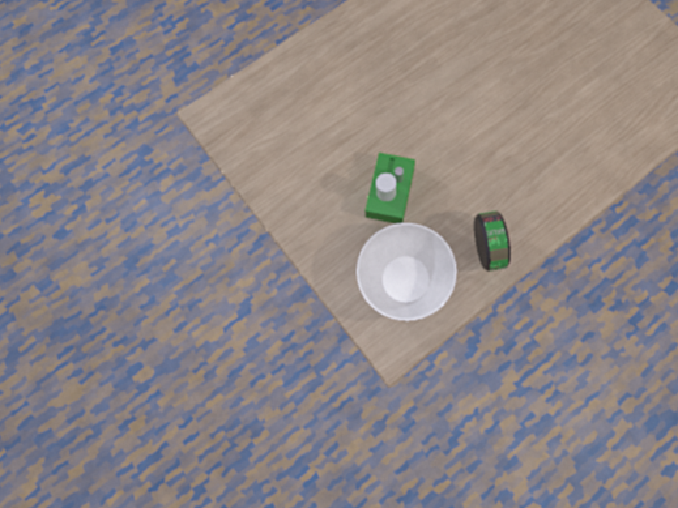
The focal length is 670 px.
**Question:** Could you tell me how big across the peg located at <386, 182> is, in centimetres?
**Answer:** approximately 2.8 cm

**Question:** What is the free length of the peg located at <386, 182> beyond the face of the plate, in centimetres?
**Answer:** approximately 4.1 cm

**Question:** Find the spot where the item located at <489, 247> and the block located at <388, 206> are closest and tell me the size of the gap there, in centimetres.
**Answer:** approximately 10.3 cm

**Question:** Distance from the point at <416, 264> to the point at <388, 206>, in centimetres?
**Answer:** approximately 9.4 cm

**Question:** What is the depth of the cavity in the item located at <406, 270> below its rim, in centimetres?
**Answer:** approximately 5.2 cm

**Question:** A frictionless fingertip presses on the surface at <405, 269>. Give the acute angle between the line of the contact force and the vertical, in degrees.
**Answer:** approximately 0 degrees

